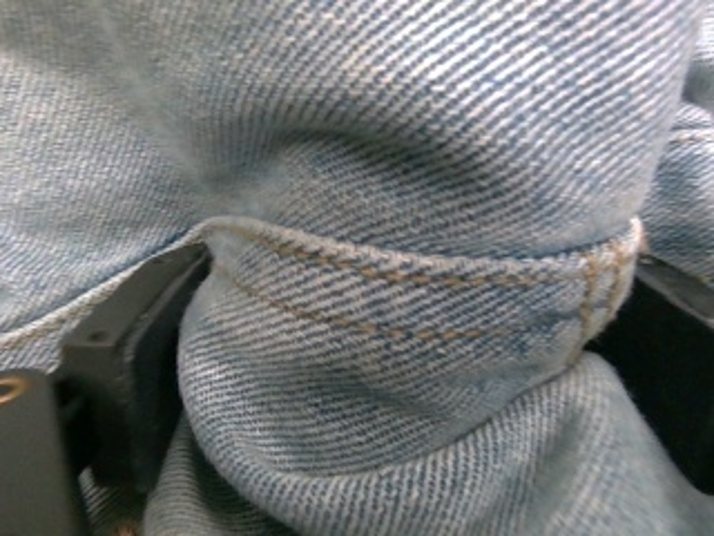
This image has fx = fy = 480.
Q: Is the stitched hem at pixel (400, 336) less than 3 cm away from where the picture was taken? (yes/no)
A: no
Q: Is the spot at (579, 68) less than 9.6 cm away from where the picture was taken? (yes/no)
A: yes
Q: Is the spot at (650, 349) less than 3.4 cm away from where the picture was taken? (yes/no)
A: no
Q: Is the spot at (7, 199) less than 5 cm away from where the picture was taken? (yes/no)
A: no
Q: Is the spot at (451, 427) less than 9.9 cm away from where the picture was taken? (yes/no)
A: yes
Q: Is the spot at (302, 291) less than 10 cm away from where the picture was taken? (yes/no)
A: yes
